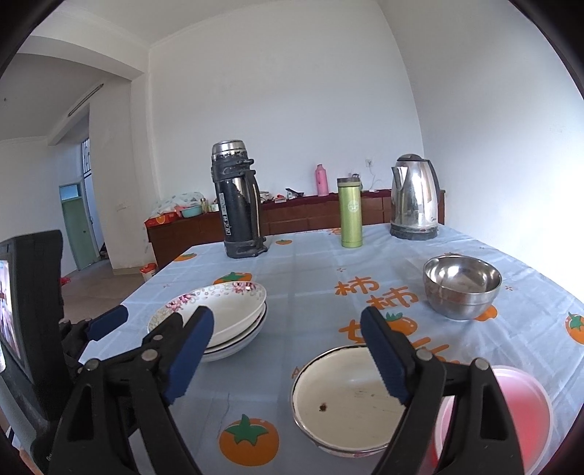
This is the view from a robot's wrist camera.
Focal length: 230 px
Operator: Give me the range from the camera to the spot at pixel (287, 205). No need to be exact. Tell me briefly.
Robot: The spot at pixel (287, 205) has a depth from the camera of 229 cm.
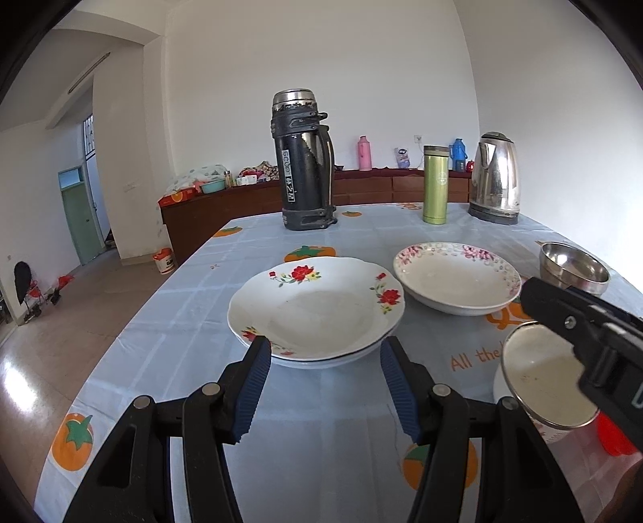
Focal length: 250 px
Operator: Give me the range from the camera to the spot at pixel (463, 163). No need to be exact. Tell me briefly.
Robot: The spot at pixel (463, 163) has a depth from the camera of 214 cm.
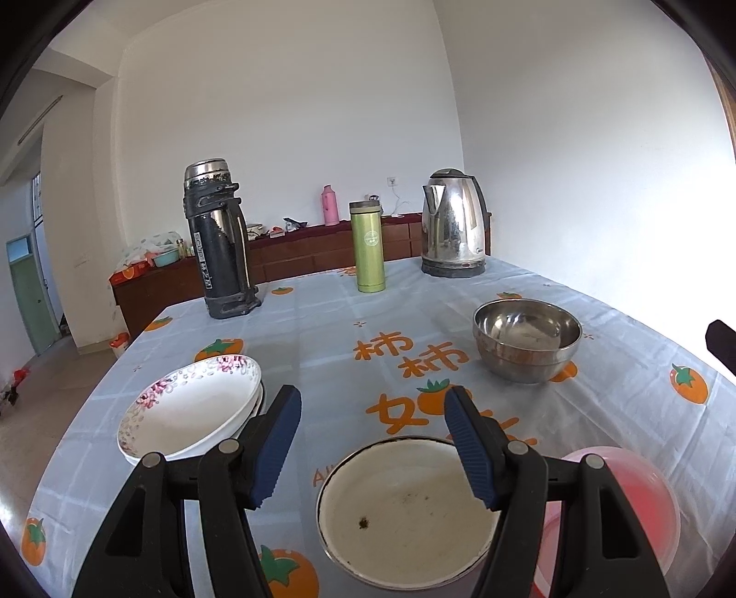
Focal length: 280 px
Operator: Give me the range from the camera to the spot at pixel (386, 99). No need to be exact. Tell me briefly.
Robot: The spot at pixel (386, 99) has a depth from the camera of 211 cm.
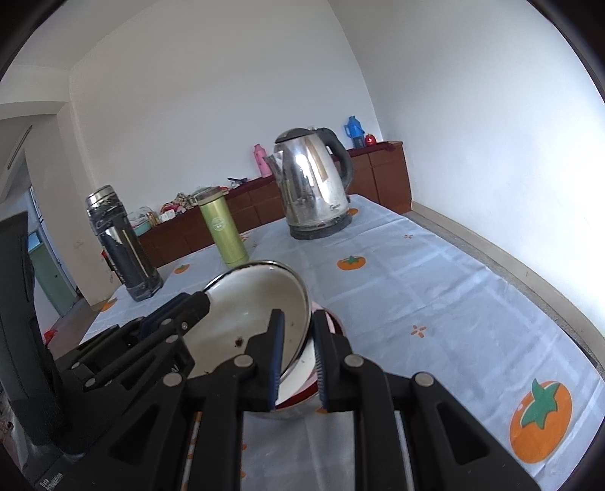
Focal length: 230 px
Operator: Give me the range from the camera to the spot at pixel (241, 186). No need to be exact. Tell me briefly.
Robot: The spot at pixel (241, 186) has a depth from the camera of 228 cm.
